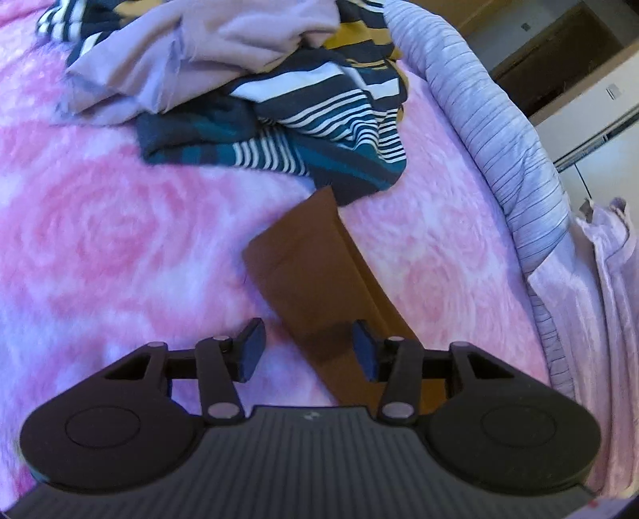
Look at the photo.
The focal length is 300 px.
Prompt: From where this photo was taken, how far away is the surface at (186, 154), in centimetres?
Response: 17

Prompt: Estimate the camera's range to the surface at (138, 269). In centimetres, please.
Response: 15

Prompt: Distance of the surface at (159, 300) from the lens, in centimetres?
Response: 15

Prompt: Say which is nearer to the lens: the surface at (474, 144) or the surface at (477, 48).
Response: surface at (474, 144)

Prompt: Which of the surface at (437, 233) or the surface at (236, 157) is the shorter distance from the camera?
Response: surface at (236, 157)

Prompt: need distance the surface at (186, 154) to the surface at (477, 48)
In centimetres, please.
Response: 306

